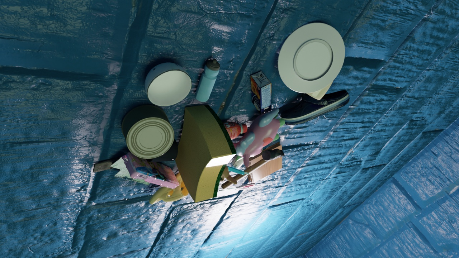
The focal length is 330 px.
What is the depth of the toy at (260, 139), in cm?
114.9
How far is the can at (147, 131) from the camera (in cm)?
87.5
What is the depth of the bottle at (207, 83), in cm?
88.1
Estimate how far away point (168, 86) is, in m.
0.774
